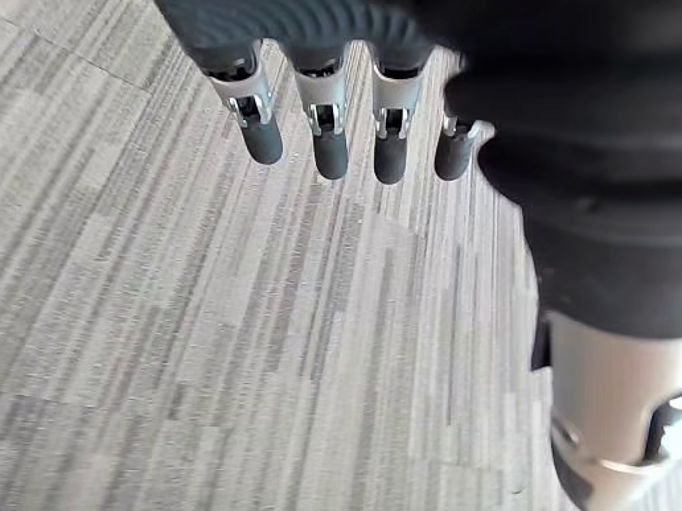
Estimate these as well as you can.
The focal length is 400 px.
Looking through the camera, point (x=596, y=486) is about 7 cm away.
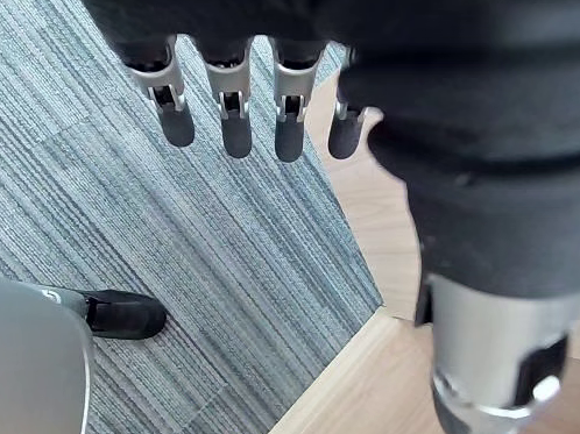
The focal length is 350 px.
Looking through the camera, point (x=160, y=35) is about 8 cm away.
